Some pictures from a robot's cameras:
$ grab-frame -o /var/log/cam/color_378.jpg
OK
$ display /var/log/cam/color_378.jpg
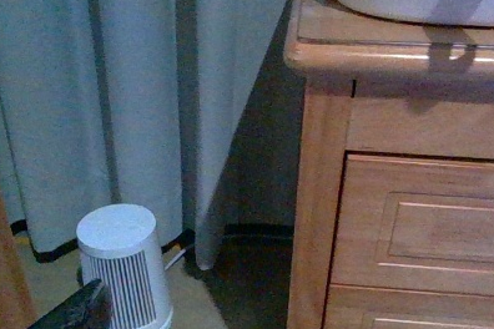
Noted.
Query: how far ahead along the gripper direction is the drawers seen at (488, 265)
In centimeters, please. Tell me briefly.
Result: 28.0 cm.
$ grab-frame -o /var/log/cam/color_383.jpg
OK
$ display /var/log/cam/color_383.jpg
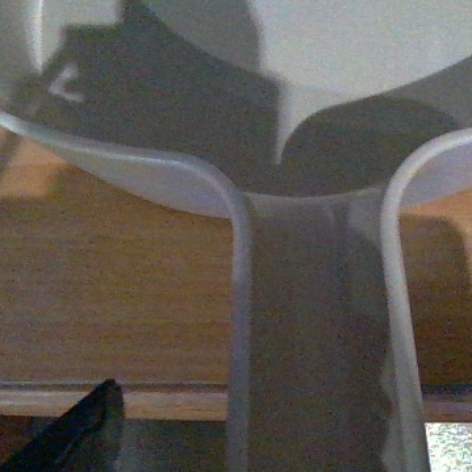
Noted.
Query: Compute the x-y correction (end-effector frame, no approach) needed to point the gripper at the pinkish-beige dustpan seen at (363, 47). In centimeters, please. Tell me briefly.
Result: Shift 2.7 cm right and 5.3 cm up.
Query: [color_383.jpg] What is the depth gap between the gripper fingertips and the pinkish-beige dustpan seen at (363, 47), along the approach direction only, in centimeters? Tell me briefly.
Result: 11.4 cm in the pointing direction.
